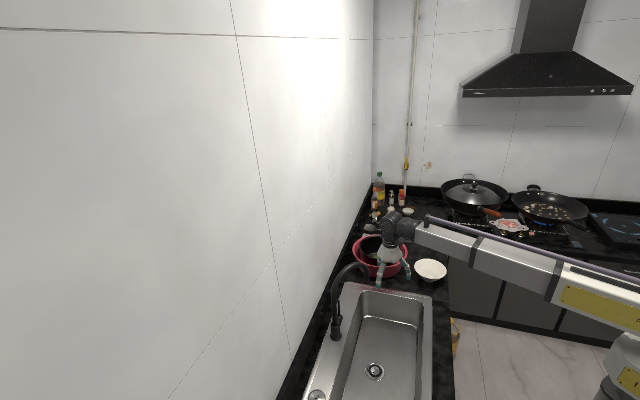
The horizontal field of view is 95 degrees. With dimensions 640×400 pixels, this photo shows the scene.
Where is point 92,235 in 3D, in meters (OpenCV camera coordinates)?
(-0.304, 0.047, 0.393)

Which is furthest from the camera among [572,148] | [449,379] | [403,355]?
[572,148]

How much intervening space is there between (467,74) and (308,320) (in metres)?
1.881

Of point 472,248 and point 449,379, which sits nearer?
point 472,248

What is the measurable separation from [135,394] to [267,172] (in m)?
0.547

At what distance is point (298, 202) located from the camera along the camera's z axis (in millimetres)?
1059

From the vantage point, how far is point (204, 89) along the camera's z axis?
565 mm

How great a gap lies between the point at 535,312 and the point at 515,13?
1.956m

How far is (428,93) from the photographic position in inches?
83.96

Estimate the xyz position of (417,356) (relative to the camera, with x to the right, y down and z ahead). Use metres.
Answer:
(0.459, 0.736, 1.384)

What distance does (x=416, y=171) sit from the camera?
2419 millimetres

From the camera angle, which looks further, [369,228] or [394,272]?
[369,228]

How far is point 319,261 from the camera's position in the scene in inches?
53.64

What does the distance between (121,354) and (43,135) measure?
330 millimetres

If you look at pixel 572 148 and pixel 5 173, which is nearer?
pixel 5 173

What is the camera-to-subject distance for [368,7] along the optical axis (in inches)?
72.99

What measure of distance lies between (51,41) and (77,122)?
89 mm

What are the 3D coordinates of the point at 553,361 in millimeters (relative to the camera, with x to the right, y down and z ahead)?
(1566, 1083, 1972)

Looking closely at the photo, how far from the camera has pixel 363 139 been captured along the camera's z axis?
6.848ft

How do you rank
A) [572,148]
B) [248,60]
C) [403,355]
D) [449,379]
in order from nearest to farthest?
[248,60]
[449,379]
[403,355]
[572,148]

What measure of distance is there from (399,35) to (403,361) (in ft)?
6.588

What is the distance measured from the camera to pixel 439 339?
128.7cm

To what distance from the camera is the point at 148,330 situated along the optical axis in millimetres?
493
